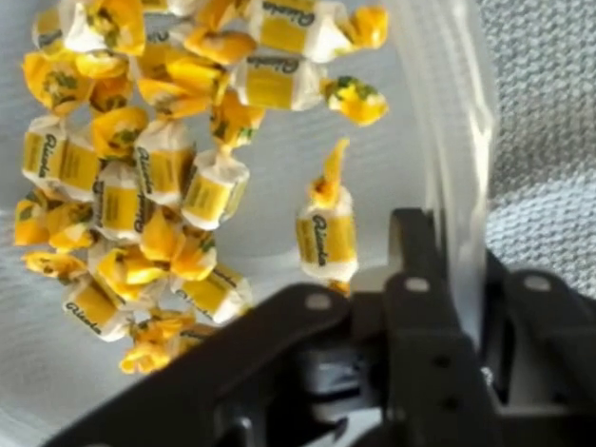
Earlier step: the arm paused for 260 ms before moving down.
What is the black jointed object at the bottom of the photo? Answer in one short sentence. It is a gripper.
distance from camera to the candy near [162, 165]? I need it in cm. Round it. About 19 cm.
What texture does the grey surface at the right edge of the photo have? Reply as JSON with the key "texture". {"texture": "woven or knitted"}
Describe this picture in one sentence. A black robotic gripper reaches into a clear plastic container holding many yellow and white wrapped candies, with a grey textured surface outside it.
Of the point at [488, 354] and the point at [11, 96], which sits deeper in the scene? The point at [11, 96].
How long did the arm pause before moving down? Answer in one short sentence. The arm paused for 260 ms.
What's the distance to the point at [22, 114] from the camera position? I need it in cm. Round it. About 26 cm.
